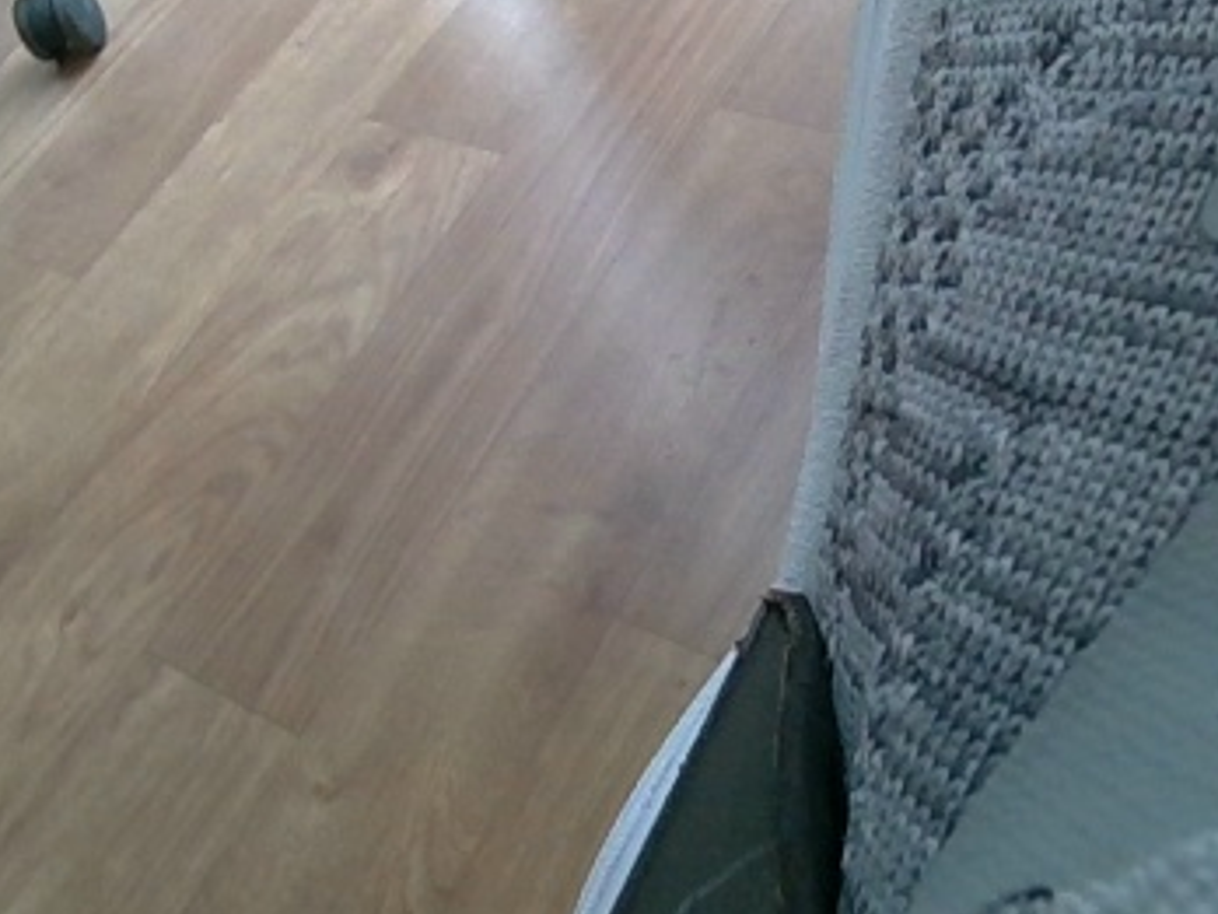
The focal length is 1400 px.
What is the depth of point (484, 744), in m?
0.596
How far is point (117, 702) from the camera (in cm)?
66.2
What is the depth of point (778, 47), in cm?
79.2
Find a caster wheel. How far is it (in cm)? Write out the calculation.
Position in the image: (57, 19)
Opposite edges: (25, 46), (95, 0)
Span in pixels = √((95 − 25)² + (46 − 0)²) = 84 px
Actual span ≈ 5.8 cm
Distance = focal length × actual span / span in pixels = 1400 × 5.8 / 84 = 96.7 cm
